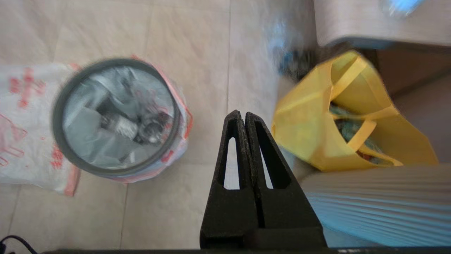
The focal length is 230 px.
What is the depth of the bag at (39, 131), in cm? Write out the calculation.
Real span: about 35.6 cm
Endpoints: (39, 65), (39, 186)
Span in the image = 186 - 65 = 121 px
Distance = focal length * real span / span in the image = 230 * 35.6 / 121 = 67.7 cm
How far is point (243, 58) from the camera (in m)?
0.845
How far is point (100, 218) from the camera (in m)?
0.676
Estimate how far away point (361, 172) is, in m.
0.463
